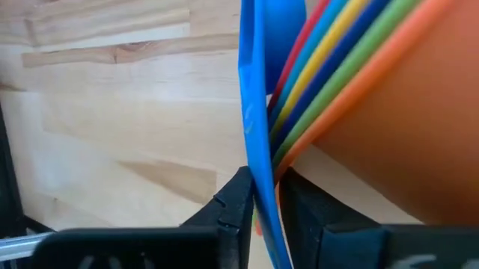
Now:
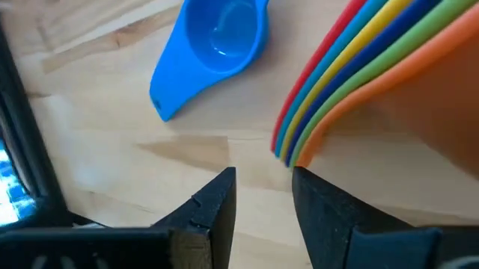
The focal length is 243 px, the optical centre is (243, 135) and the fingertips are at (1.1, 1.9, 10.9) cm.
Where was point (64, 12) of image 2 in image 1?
[60, 13]
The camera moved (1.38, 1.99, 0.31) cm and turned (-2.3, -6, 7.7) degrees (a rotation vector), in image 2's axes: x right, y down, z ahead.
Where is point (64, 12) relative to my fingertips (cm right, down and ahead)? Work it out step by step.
In image 1: (60, 13)
Lens distortion: small
Without the rotation = (60, 13) rotated by (2.3, 6, -7.7) degrees = (80, 33)
Disparity in y = 33 - 12 = 21 px
Pixels from centre = 33 - 135 = -102 px
Depth = (focal length × move down - pixels from centre × move ahead) / disparity = (243 × 1.99 - (-102) × 0.31) / 21 = (483.57 - (-31.62)) / 21 = 515.19 / 21 = 24.5 cm
Right of the camera ≈ -18.3 cm
Down from the camera ≈ -12.5 cm
From the fingertips = (right, down, depth) - fingertips = (-18.3, -12.5, 24.5) - (1.1, 1.9, 10.9) = (-19.4, -14.4, 13.6) cm
Between the fingers? no
